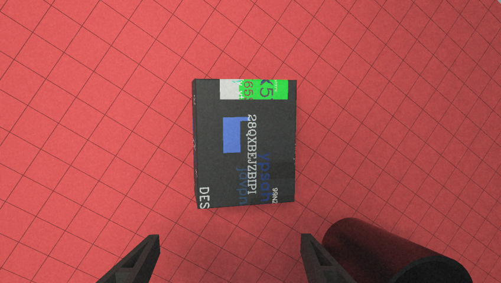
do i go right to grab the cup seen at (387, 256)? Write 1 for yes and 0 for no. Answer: 1
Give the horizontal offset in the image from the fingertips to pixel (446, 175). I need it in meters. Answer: Right by 0.180 m.
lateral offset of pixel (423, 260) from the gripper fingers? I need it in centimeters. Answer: Right by 10.3 cm.
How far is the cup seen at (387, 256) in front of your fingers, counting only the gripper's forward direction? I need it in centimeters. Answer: ~3.5 cm.
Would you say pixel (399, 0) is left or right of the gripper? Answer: Right.
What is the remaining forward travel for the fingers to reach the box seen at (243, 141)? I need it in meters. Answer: ~0.057 m.
